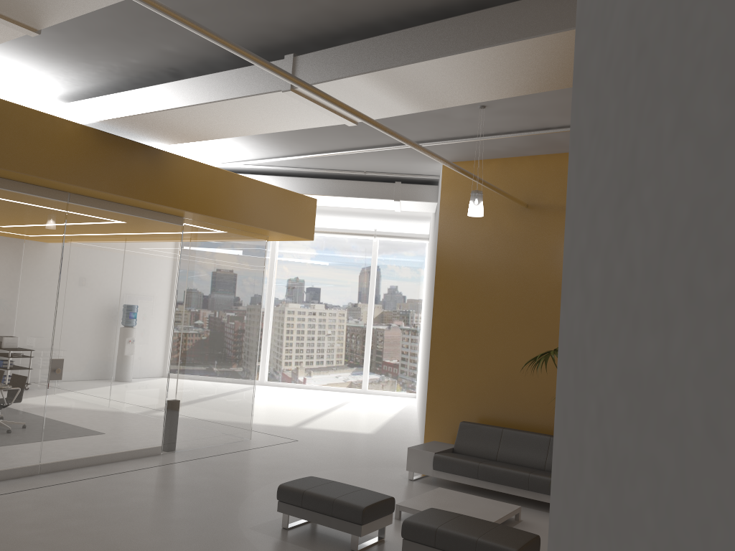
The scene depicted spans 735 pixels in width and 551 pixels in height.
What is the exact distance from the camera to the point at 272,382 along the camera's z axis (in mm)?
17670

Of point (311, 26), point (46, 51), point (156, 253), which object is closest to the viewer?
point (311, 26)

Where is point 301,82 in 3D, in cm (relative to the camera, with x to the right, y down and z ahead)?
(-49, -145, 478)

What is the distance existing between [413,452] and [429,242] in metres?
6.86

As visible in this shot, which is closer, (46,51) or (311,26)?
(311,26)

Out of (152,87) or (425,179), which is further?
(425,179)

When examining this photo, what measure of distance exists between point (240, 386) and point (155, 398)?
1.58 metres

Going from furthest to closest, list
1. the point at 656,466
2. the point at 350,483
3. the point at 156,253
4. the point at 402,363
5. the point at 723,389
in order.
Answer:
the point at 402,363 → the point at 156,253 → the point at 350,483 → the point at 656,466 → the point at 723,389

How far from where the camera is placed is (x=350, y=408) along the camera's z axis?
1447 cm

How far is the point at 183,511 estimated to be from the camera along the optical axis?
6368 millimetres

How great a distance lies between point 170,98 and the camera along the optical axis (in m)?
6.49

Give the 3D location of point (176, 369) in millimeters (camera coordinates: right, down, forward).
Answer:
(-2674, 1319, 8897)

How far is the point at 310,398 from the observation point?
15694 mm

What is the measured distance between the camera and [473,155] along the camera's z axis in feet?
29.9

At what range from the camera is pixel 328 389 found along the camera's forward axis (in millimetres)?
17534

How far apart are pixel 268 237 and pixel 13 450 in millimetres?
4779

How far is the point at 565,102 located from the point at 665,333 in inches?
254

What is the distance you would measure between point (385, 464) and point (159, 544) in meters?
4.22

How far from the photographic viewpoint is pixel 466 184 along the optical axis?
9.41 metres

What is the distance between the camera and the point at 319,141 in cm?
899

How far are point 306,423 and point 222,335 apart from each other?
128 inches

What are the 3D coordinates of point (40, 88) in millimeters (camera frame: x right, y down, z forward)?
(-3895, -2228, 7584)

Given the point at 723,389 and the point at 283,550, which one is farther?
the point at 283,550
